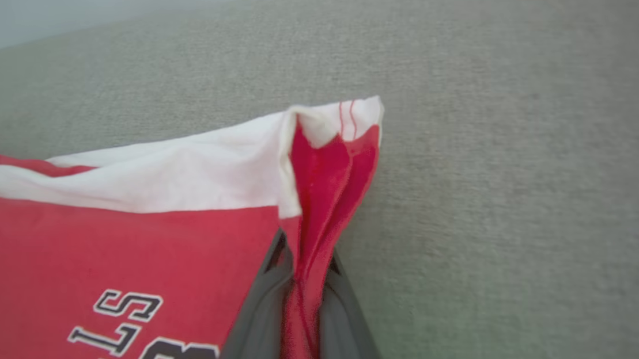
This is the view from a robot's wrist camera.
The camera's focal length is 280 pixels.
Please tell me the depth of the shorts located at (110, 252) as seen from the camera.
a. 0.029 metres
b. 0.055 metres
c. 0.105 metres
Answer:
c.
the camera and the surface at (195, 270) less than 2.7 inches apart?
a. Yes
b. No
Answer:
b.
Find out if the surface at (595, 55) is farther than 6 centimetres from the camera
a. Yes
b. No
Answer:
a.
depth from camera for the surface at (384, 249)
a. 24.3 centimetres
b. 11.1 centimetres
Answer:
b.
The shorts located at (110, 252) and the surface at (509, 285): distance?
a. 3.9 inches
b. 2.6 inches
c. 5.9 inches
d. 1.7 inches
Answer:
c.
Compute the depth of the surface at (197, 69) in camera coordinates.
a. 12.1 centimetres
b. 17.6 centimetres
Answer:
b.
